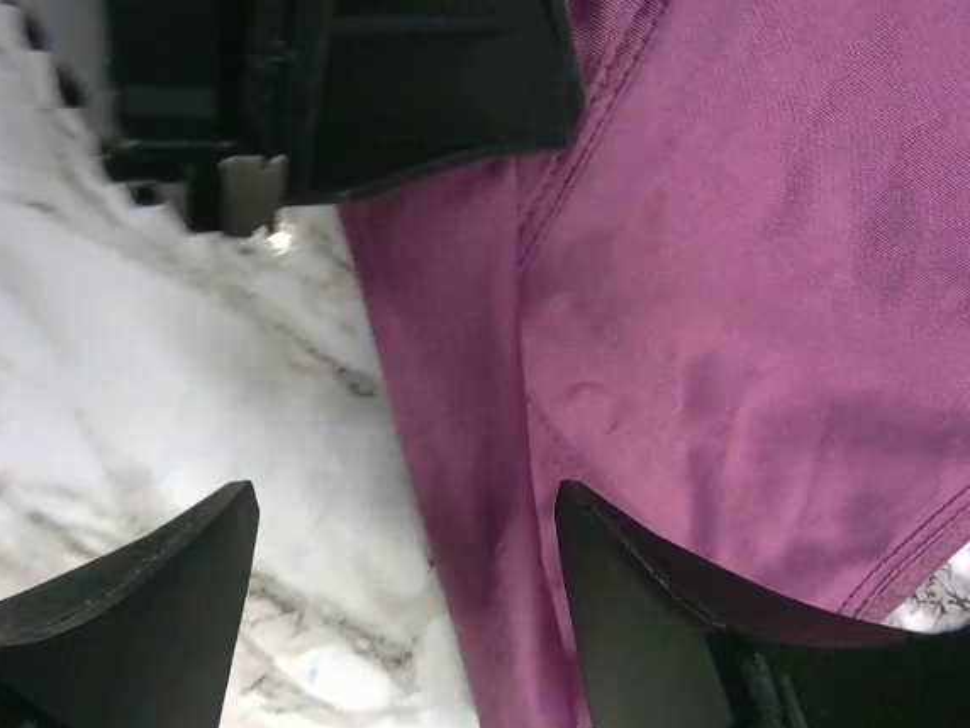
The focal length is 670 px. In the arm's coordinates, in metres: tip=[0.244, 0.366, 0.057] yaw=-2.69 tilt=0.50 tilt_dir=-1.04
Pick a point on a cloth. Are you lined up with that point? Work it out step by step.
Cloth: pixel (696, 314)
Where the gripper would land: (415, 437)
Offset right in the picture: about 0.072 m
Offset up in the picture: about 0.033 m
Picture right, in the arm's axes = (cos(yaw), sin(yaw)) = (cos(-2.69), sin(-2.69)) = (-0.900, -0.436)
Picture up, in the arm's axes = (-sin(yaw), cos(yaw)) = (0.436, -0.900)
Move = offset right * picture right + offset up * picture up = 0.072 * (-0.900, -0.436) + 0.033 * (0.436, -0.900) = (-0.050, -0.061) m
Target = tip + move = (0.244, 0.366) + (-0.050, -0.061) = (0.194, 0.305) m
Length of the move = sqrt((-0.050)^2 + (-0.061)^2) = 0.079 m
Lined up (within 0.02 m)? 0.079 >= 0.02, so no
